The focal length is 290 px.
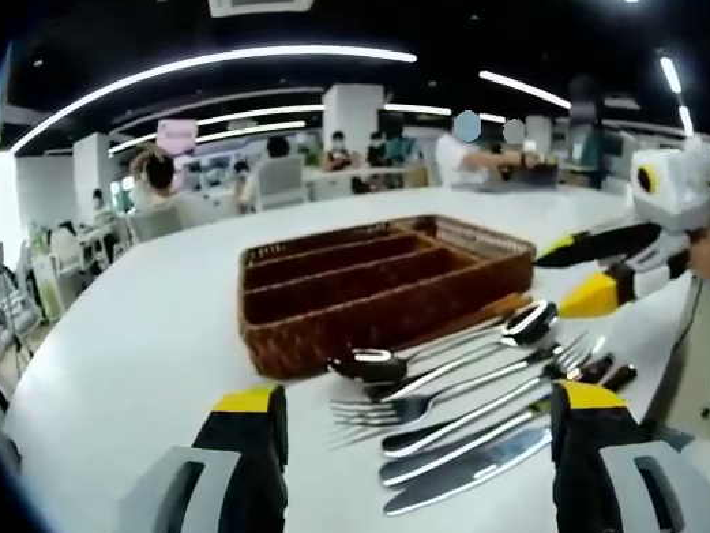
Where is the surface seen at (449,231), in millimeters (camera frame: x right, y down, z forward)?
(166, -64, 492)

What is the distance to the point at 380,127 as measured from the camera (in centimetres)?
371.8

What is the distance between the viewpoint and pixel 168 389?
0.21m

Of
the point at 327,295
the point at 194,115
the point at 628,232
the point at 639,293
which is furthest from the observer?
the point at 194,115

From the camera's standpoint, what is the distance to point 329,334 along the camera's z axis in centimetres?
23.3

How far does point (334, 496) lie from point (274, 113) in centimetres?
500.5

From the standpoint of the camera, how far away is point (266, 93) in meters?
3.76

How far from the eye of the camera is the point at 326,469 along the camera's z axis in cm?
14.4

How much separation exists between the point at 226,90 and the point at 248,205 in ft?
9.05

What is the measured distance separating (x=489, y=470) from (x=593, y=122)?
6.151ft

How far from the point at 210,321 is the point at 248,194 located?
2.17 m

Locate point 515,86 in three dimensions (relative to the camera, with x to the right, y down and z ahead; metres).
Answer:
(2.366, -2.844, 3.323)

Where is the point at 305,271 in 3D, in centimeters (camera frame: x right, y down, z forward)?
(-6.7, 0.7, 39.0)

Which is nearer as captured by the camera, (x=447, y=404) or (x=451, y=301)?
(x=447, y=404)

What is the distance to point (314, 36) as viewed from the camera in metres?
2.70

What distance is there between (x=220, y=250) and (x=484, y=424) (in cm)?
64.6

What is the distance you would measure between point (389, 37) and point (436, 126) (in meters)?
1.65

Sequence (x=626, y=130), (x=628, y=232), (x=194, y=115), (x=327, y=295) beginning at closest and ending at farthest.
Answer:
(x=628, y=232), (x=327, y=295), (x=626, y=130), (x=194, y=115)

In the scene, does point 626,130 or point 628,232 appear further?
point 626,130

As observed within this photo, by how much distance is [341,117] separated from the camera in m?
3.77

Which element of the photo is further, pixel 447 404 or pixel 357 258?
pixel 357 258

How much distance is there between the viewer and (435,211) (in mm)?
788

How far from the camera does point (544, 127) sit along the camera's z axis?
3.44 m
